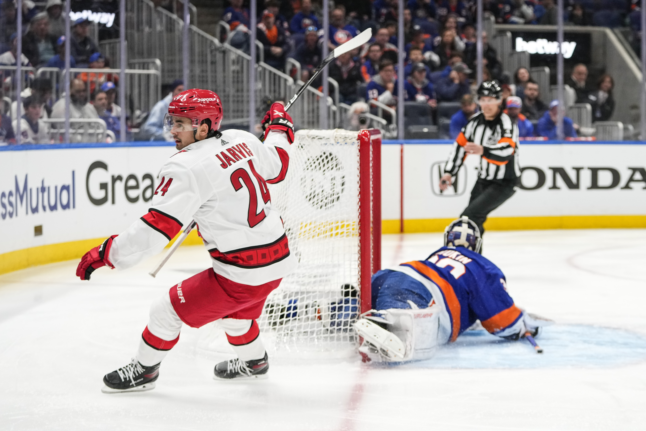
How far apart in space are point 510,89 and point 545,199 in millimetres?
1158

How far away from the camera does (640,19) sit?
1631cm

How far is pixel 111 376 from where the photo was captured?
5918mm

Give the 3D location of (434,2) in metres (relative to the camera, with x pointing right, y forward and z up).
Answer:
(1.22, 17.73, 2.33)

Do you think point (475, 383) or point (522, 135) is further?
point (522, 135)

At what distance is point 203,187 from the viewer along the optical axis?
207 inches

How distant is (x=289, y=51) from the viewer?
51.7 ft

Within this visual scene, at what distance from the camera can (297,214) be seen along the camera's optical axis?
25.2 feet

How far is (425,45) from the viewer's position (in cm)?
1678

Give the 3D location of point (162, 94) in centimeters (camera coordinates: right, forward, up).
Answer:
(-138, 1396, 104)

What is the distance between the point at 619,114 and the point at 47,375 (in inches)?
422

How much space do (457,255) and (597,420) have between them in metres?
2.00

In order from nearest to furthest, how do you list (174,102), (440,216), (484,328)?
(174,102) → (484,328) → (440,216)

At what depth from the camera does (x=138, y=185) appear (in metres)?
13.3

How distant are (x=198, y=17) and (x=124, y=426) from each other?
9.84 meters

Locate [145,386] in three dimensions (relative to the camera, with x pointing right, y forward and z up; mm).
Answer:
(-657, 5973, -632)

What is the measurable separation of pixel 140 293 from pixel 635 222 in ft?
25.3

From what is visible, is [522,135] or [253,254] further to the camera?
[522,135]

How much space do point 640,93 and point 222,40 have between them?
4175 millimetres

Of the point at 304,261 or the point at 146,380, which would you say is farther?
the point at 304,261

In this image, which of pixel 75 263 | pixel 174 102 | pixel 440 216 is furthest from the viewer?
pixel 440 216

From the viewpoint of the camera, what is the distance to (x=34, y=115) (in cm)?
1194

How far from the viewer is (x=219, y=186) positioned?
5305mm
